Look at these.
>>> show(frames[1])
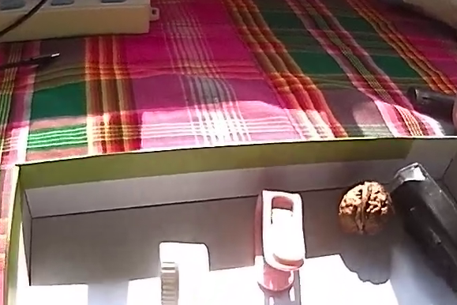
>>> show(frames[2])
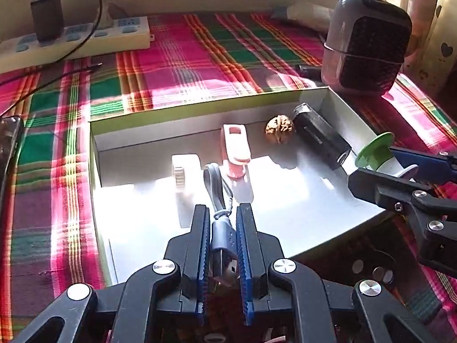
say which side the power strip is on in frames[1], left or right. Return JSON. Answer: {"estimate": "left"}
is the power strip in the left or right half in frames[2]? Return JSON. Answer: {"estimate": "left"}
